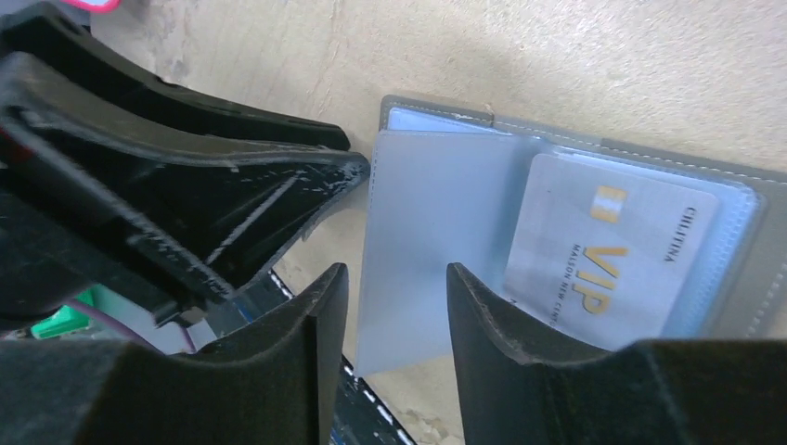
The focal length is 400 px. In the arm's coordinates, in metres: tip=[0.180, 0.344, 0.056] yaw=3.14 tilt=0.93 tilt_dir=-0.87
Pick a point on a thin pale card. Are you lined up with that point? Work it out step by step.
Thin pale card: pixel (613, 224)
Where the gripper would land, going straight down: (396, 270)
Error right in the picture ≈ 0.065 m
Error up in the picture ≈ 0.022 m
Picture right, in the arm's axes = (cos(yaw), sin(yaw)) = (cos(3.14), sin(3.14)) = (-1.000, 0.002)
Picture up, in the arm's axes = (-sin(yaw), cos(yaw)) = (-0.002, -1.000)
Move = error right × picture right + error up × picture up = 0.065 × (-1.000, 0.002) + 0.022 × (-0.002, -1.000) = (-0.065, -0.022) m
New position = tip + move = (0.180, 0.344) + (-0.065, -0.022) = (0.115, 0.322) m
Length of the move = √((-0.065)² + (-0.022)²) = 0.069 m
Lined up (within 0.02 m)? 0.069 ≥ 0.02, so no
